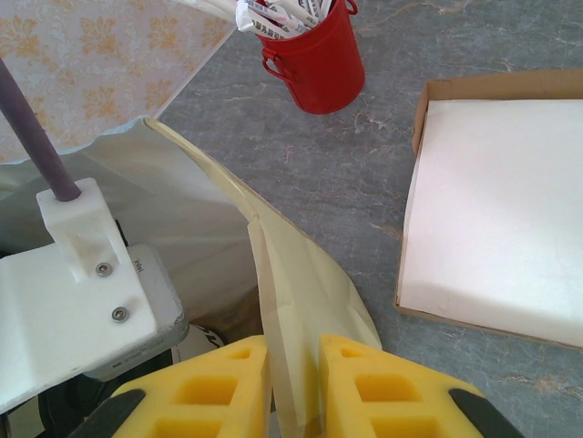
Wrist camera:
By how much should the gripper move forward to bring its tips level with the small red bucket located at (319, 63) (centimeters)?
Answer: 31.4 cm in the pointing direction.
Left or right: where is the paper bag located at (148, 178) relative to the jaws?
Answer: It's left for the paper bag located at (148, 178).
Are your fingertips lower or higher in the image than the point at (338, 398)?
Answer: In the image, the fingertips appear higher than the point at (338, 398).
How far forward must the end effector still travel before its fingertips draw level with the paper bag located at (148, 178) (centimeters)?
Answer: Around 8.6 cm to go.
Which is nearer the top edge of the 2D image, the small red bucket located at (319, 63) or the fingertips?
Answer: The small red bucket located at (319, 63) is nearer the top of the 2D image than the fingertips.
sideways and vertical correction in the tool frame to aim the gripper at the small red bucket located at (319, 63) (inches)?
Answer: Shift 0.9 in to the right and 2.1 in up.
